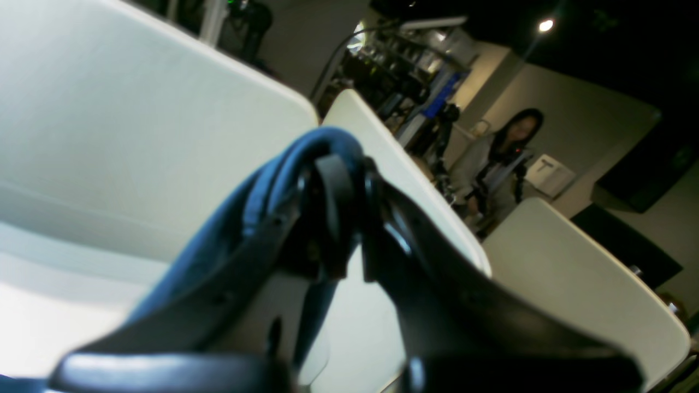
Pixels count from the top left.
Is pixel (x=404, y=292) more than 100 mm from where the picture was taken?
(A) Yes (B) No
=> B
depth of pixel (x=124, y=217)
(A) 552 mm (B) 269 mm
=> A
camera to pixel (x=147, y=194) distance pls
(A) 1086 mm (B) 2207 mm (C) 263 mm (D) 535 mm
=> D
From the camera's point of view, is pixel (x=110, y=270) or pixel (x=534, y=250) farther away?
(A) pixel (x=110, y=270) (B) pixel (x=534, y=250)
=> B
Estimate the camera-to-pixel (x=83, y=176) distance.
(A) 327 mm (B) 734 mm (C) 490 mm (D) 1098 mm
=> C
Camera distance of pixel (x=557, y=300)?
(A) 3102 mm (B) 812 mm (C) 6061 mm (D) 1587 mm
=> B
